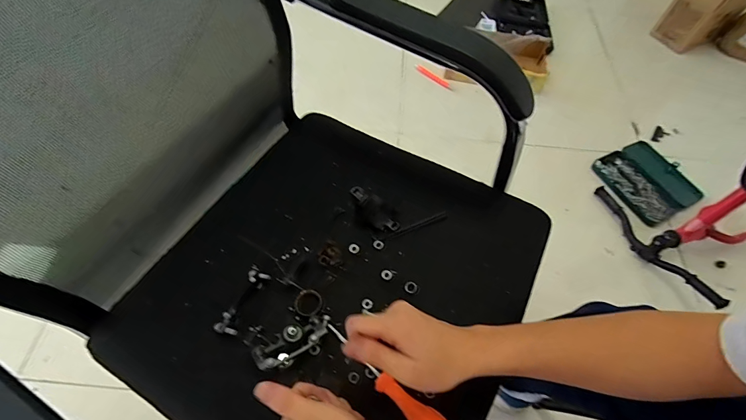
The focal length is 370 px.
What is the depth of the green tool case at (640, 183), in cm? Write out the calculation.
Edges: (613, 151), (676, 214)
Real size ≈ 26.8 cm
Apparent size = √((676 - 613)² + (214 - 151)²) = 89 px
Depth = focal length · real size / apparent size = 370 · 26.8 / 89 = 111.4 cm
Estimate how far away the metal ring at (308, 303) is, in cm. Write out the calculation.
Edges: (293, 303), (323, 303)
Real size ≈ 3.7 cm
Apparent size = 323 - 293 = 30 px
Depth = focal length · real size / apparent size = 370 · 3.7 / 30 = 45.6 cm
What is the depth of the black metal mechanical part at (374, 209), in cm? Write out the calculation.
Edges: (350, 189), (396, 230)
Real size ≈ 8.7 cm
Apparent size = √((396 - 350)² + (230 - 189)²) = 62 px
Depth = focal length · real size / apparent size = 370 · 8.7 / 62 = 51.9 cm
